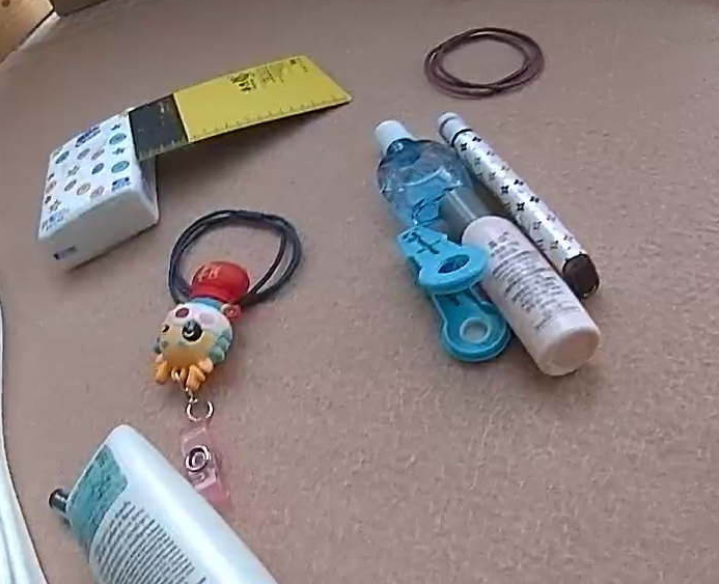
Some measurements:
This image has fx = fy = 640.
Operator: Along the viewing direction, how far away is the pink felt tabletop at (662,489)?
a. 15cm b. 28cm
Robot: a
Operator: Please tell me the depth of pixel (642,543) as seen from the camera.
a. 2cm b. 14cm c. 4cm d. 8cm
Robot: b
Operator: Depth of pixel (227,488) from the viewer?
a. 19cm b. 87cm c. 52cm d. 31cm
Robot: a
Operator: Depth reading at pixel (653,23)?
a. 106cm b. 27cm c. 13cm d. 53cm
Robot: b
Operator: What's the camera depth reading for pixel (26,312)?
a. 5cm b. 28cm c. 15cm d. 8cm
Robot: b
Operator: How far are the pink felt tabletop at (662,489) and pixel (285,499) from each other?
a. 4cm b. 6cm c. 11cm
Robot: c
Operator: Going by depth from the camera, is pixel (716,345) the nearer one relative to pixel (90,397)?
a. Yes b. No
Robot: a
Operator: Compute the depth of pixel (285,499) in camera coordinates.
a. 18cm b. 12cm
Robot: a
